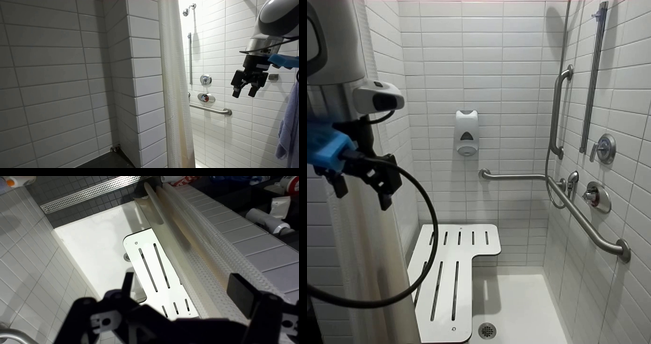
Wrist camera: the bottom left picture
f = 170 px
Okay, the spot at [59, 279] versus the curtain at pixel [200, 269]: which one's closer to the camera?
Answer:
The curtain at pixel [200, 269].
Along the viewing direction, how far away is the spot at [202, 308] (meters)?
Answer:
0.399 m.
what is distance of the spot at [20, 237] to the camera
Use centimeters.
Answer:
106.4 cm.
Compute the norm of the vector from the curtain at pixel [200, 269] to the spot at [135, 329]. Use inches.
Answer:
15.7 in.
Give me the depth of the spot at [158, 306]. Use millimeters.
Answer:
1378 mm.
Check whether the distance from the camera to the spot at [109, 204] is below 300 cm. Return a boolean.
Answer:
True
